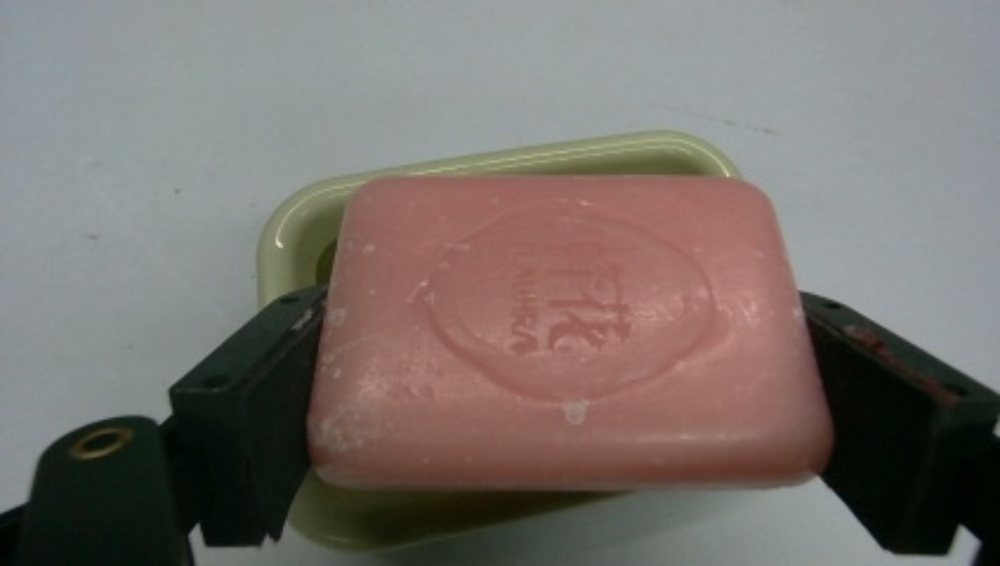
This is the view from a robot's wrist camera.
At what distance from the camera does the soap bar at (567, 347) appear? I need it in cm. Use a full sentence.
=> The soap bar at (567, 347) is at a depth of 7.3 centimeters.
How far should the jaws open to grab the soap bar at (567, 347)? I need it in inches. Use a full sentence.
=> The span of the soap bar at (567, 347) from edge to edge is 2.0 inches.
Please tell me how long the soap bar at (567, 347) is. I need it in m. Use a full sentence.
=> The estimate for the length of the soap bar at (567, 347) is 0.073 meters.
